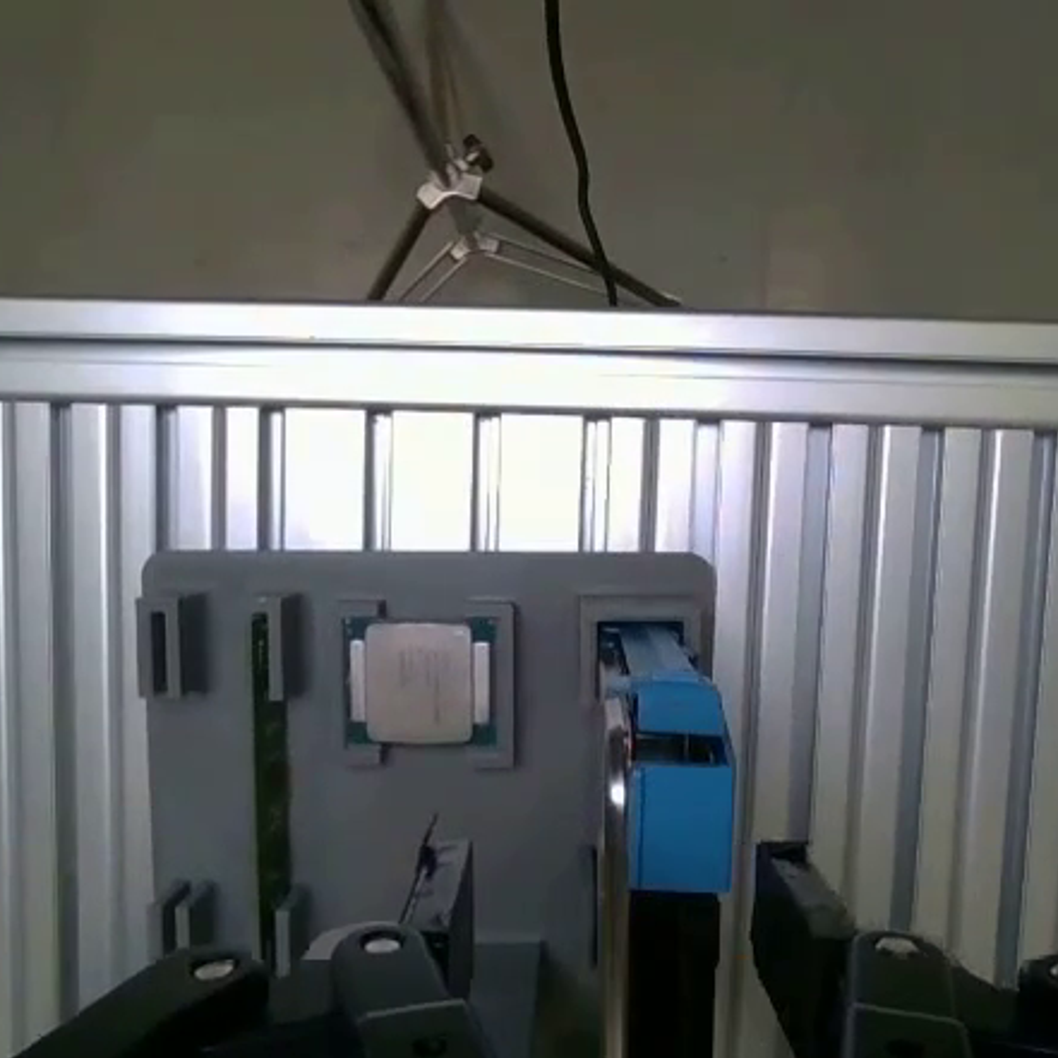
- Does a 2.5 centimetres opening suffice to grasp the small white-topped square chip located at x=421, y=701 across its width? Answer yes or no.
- No.
